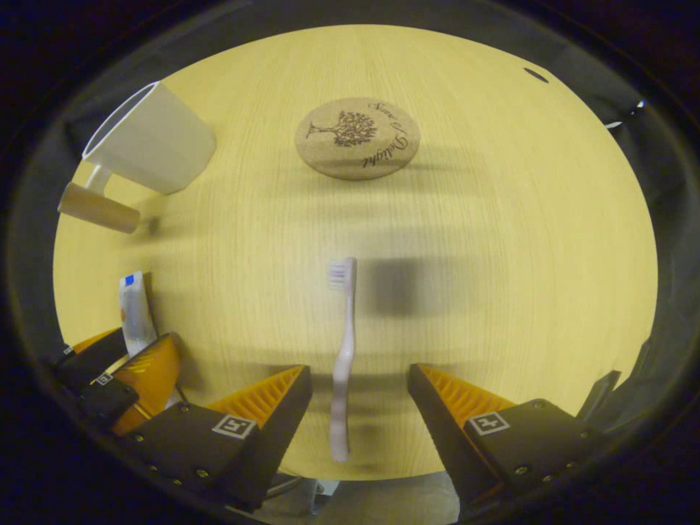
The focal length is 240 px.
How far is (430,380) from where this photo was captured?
4.30 inches

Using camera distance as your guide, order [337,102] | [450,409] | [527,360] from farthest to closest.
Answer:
[337,102], [527,360], [450,409]

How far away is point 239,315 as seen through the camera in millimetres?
148

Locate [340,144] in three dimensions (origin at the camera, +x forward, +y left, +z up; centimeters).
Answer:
(15.2, 0.8, 9.9)

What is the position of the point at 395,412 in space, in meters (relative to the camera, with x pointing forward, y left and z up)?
(0.136, -0.032, -0.124)

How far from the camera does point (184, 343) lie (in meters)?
0.148

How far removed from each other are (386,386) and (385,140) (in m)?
0.199

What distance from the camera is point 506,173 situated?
147mm

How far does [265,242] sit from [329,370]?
10.7 cm

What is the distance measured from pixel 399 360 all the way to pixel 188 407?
129 mm

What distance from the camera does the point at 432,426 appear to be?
0.280 feet

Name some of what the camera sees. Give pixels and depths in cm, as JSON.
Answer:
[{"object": "slim white toothbrush", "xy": [343, 357], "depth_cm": 14.1}]

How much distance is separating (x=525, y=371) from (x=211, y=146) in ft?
1.123

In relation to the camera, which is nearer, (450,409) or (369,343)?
(450,409)

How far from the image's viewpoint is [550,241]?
140mm

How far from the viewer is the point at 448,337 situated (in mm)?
139

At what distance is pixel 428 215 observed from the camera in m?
0.148
